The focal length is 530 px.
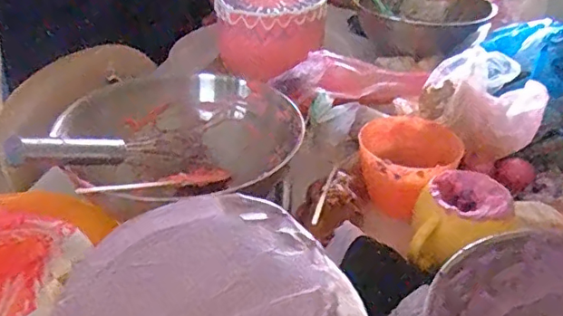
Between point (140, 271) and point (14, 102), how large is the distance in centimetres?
50.2

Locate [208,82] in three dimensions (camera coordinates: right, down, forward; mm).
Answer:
(-81, -85, 596)

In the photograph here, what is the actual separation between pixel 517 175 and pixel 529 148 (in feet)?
0.187

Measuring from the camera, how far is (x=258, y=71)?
0.830 metres

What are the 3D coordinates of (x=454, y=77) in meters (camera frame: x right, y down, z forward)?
(0.209, -0.097, 0.635)

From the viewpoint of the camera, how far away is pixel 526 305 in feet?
1.350

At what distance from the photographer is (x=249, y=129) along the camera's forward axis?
60.6 centimetres

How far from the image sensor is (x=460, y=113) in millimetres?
586

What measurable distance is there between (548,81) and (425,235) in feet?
1.156

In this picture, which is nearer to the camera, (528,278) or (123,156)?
(528,278)

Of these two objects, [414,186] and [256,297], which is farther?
[414,186]

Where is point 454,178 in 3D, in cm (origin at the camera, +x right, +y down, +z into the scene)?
(16.6, 2.0, 50.7)

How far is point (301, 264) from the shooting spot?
0.297 m

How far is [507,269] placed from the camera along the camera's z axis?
410 millimetres

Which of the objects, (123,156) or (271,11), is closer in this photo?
(123,156)

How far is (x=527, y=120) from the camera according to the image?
536mm

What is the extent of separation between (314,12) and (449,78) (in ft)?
0.864

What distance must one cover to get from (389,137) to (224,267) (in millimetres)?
357

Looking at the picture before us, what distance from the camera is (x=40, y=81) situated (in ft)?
2.320

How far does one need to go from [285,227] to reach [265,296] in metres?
0.051

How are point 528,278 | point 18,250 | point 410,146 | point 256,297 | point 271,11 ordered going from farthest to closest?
point 271,11
point 410,146
point 18,250
point 528,278
point 256,297

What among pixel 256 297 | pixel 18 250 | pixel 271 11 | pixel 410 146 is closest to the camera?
pixel 256 297

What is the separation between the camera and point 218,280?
0.940ft
